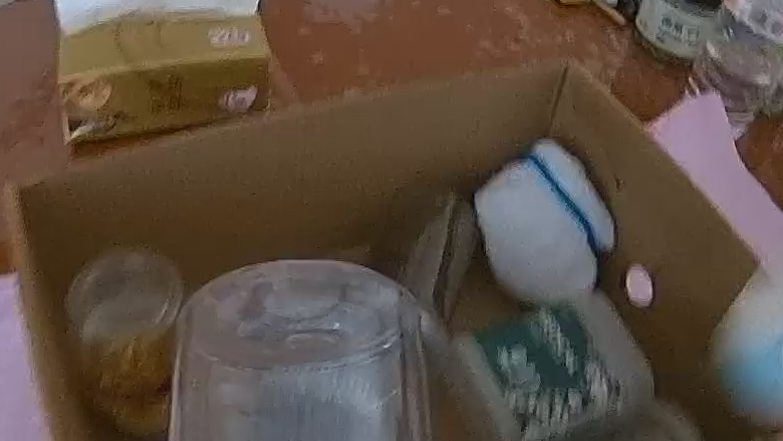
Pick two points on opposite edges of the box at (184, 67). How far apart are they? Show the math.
True span ≈ 12.8 cm
Edge pixels: (59, 86), (269, 55)
Span in the image = √((269 - 59)² + (86 - 55)²) = 212 px
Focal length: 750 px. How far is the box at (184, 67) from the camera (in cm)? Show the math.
Depth = focal length × true span / span in the image = 750 × 12.8 / 212 = 45.3 cm
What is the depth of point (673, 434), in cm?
29.0
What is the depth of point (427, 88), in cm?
33.9
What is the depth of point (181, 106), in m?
0.45
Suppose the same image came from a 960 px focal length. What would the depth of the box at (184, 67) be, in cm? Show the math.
Depth = focal length × true span / span in the image = 960 × 12.8 / 212 = 58.0 cm
